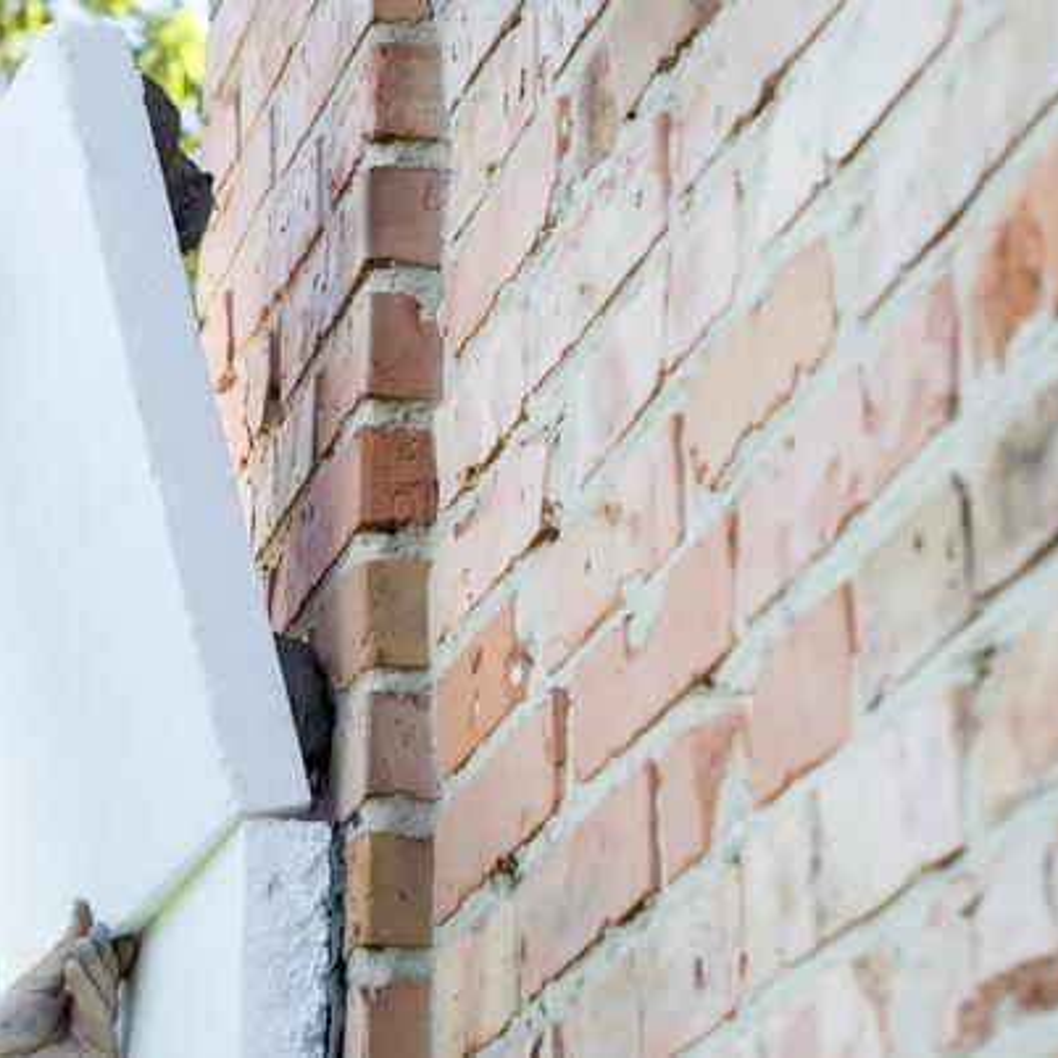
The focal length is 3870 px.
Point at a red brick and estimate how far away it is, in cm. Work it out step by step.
Position in the image: (848, 448)
Endpoints: (740, 601), (954, 306)
Size in pixels = √((954 − 740)² + (601 − 306)²) = 364 px
Real size ≈ 20.0 cm
Distance from the camera = focal length × real size ÷ size in pixels = 3870 × 20.0 ÷ 364 = 212.6 cm
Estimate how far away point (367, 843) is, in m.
2.66
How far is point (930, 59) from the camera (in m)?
2.09
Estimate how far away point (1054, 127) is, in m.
1.98
